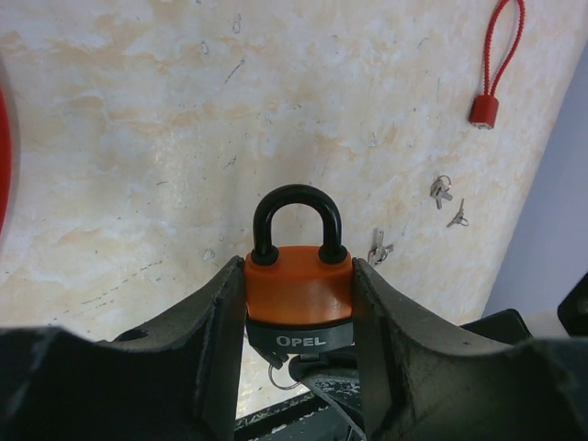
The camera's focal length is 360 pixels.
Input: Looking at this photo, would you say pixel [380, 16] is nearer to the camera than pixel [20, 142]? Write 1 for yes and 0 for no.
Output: 0
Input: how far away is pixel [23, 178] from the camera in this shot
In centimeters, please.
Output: approximately 16.8 centimeters
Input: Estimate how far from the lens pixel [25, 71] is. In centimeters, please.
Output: approximately 15.6 centimeters
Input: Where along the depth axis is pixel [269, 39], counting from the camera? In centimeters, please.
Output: approximately 22.4 centimeters
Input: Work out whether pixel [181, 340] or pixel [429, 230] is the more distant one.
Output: pixel [429, 230]
